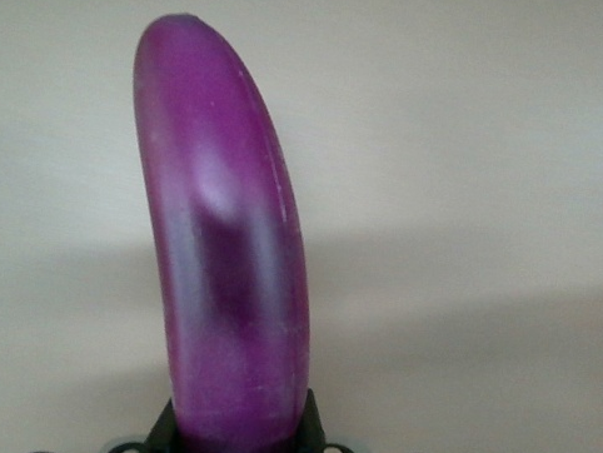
<question>what's the real distance the eggplant at 225,264 to the point at 16,330
Report lengths in cm. Digits only.</question>
<answer>15.9</answer>
<question>Give me the range from the camera to the eggplant at 225,264. Report lengths in cm. Digits only.</question>
<answer>11.4</answer>
<question>How far is the point at 558,119 located from the point at 432,358? Report lengths in cm. Digits only.</question>
<answer>13.7</answer>
<question>How far does the point at 249,374 lie from the point of view of this shot? Report lengths in cm. Digits only.</question>
<answer>11.7</answer>
<question>For the point at 126,243 and the point at 215,100, whose distance to the camera is larger?</question>
<answer>point at 126,243</answer>
<question>Range to the point at 363,145? Report lengths in cm. Digits only.</question>
<answer>24.0</answer>
